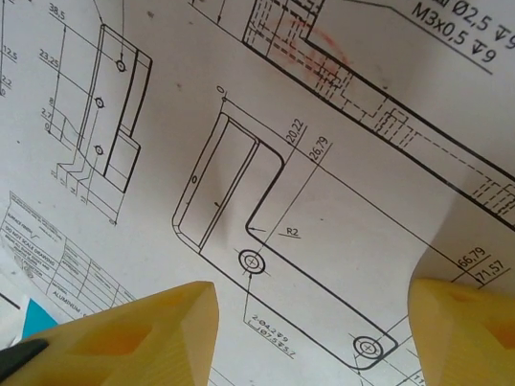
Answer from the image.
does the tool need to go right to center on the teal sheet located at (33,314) No.
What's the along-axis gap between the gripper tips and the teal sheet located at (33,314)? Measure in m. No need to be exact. 0.07 meters.
